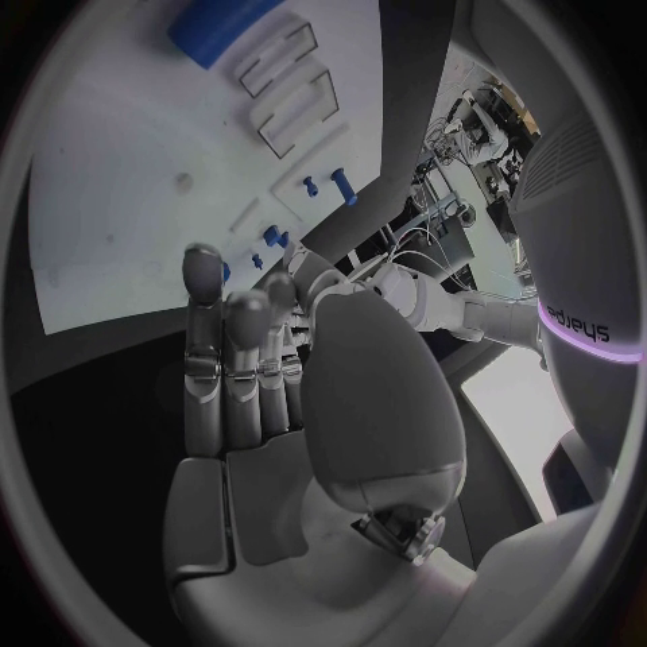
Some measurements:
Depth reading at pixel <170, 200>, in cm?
Roughly 11.1 cm.
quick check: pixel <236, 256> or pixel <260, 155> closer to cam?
Pixel <260, 155>.
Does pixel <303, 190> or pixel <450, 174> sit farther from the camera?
Pixel <450, 174>.
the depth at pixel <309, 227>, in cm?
Roughly 32.6 cm.
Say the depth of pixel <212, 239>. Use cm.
Roughly 19.2 cm.
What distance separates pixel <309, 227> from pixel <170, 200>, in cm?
Roughly 24.9 cm.
